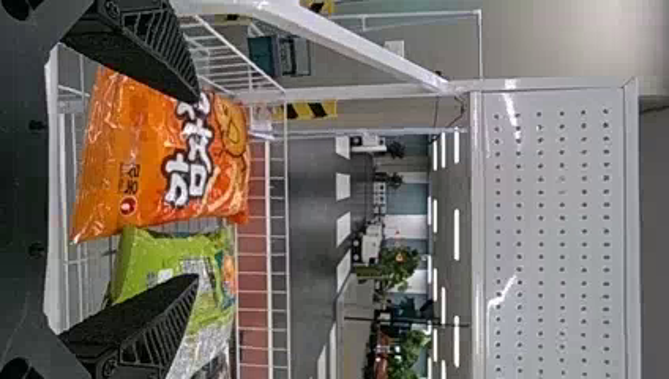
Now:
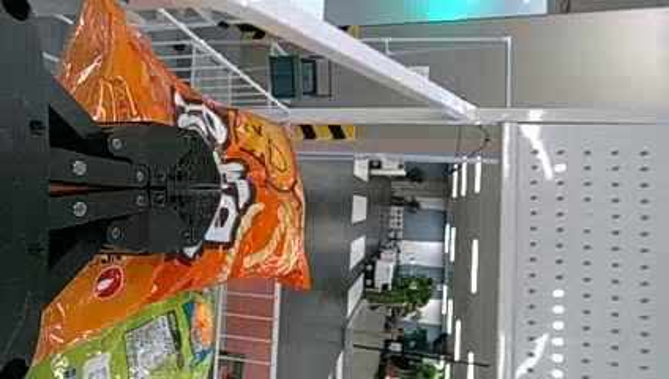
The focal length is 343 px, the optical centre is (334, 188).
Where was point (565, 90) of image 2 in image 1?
[534, 59]
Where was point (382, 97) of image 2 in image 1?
[361, 72]
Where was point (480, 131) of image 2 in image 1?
[456, 102]
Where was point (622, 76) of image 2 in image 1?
[585, 43]
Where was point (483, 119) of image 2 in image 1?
[453, 90]
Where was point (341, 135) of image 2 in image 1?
[322, 112]
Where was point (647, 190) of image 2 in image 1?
[586, 142]
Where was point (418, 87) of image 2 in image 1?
[399, 66]
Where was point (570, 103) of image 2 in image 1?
[539, 71]
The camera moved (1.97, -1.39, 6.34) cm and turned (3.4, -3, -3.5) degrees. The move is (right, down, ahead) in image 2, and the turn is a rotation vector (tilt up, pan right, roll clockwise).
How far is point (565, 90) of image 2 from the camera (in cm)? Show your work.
Same point in image 1: (534, 59)
Lens distortion: small
Without the rotation = (534, 59) rotated by (-3.4, 3, 3.5) degrees = (562, 91)
Disparity in x = 562 - 565 = -3 px, too small to triangulate
Depth: about 183.1 cm
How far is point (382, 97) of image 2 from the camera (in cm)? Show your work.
Same point in image 1: (361, 72)
Lens distortion: small
Without the rotation = (361, 72) rotated by (-3.4, 3, 3.5) degrees = (385, 96)
Disparity in x = 385 - 382 = 3 px, too small to triangulate
Depth: about 206.3 cm
